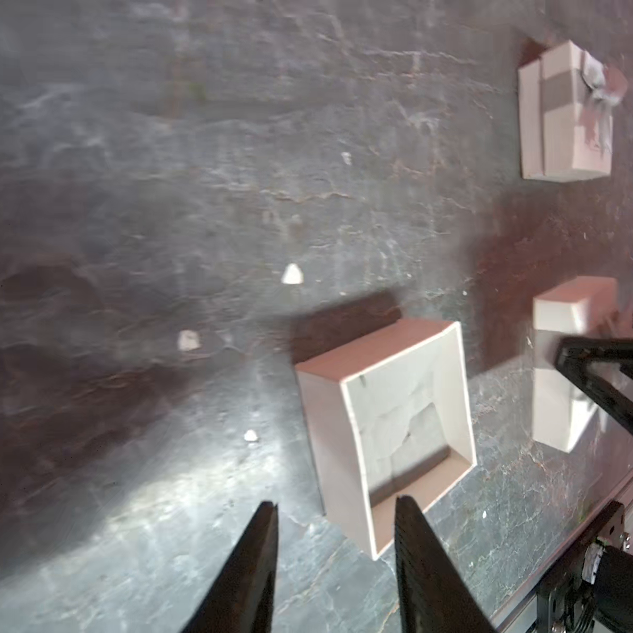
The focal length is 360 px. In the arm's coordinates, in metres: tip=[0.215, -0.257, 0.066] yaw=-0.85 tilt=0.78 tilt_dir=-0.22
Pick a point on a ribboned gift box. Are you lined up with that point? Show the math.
Ribboned gift box: pixel (564, 109)
Spot straight below the gripper: (245, 445)
Offset right in the picture ≈ 0.211 m
Offset up in the picture ≈ 0.170 m
Picture right, in the arm's axes = (cos(yaw), sin(yaw)) = (cos(-0.85), sin(-0.85)) = (0.660, -0.751)
Picture up, in the arm's axes = (-sin(yaw), cos(yaw)) = (0.751, 0.660)
Move = offset right × picture right + offset up × picture up = 0.211 × (0.660, -0.751) + 0.170 × (0.751, 0.660) = (0.267, -0.046) m
New position = tip + move = (0.215, -0.257) + (0.267, -0.046) = (0.482, -0.303) m
Distance to move = √(0.267² + (-0.046)²) = 0.271 m
Lined up (within 0.02 m)? 0.271 ≥ 0.02, so no
